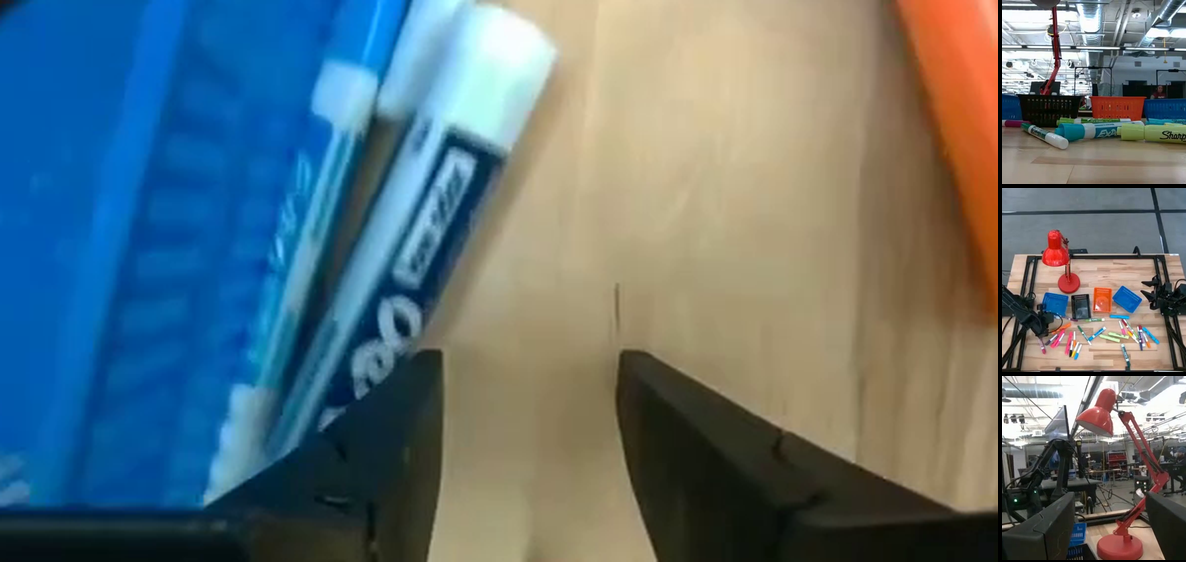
depth difference (the blue label located at 423,255 farther than the spot at pixel 359,487):
0.043 meters
distance from camera to the spot at pixel 525,451:
0.116 meters
the spot at pixel 499,142 observed depth:
0.103 meters
depth of the spot at pixel 907,72:
0.105 meters
the spot at pixel 748,306 distance from viewpoint:
0.110 meters
camera-to-spot at pixel 640,473 distance:
0.096 meters
